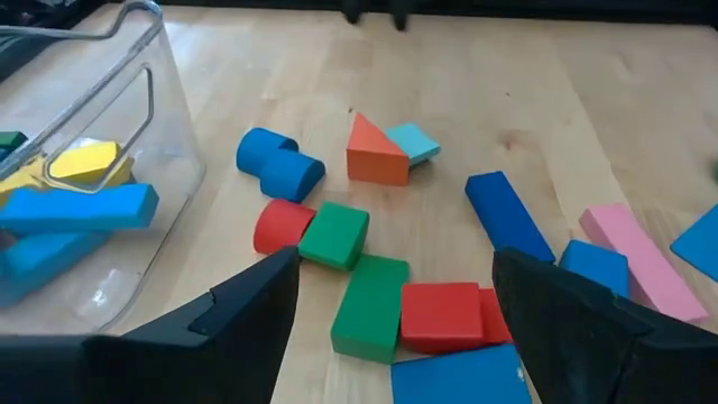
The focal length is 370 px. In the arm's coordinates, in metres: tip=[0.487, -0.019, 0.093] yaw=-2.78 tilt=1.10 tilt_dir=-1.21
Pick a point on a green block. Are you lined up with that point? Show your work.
Green block: pixel (370, 305)
Where the gripper would land if lowered straight down: (381, 369)
Gap right in the picture ≈ -0.005 m
Gap up in the picture ≈ 0.026 m
Picture right, in the arm's axes = (cos(yaw), sin(yaw)) = (cos(-2.78), sin(-2.78)) = (-0.935, -0.354)
Picture up, in the arm's axes = (-sin(yaw), cos(yaw)) = (0.354, -0.935)
Move = gap right × picture right + gap up × picture up = -0.005 × (-0.935, -0.354) + 0.026 × (0.354, -0.935) = (0.014, -0.023) m
Target = tip + move = (0.487, -0.019) + (0.014, -0.023) = (0.501, -0.042) m
Length of the move = √(0.014² + (-0.023)²) = 0.027 m
Lined up (within 0.02 m)? 0.027 ≥ 0.02, so no
